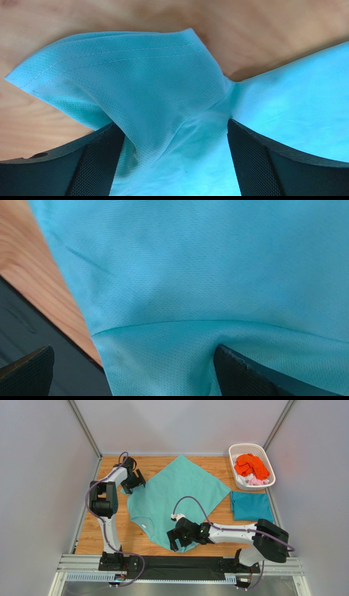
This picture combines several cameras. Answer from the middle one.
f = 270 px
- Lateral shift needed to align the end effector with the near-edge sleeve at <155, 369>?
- right 12 millimeters
